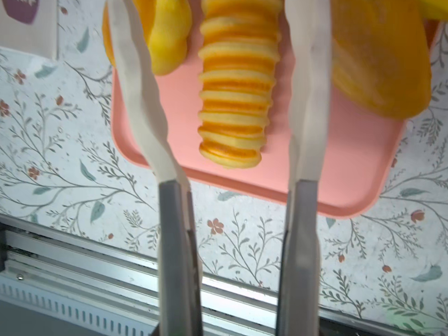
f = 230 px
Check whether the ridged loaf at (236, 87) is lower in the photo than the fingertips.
no
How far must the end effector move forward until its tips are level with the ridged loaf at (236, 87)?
approx. 0.128 meters
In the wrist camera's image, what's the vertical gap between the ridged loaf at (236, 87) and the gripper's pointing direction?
0.068 meters up
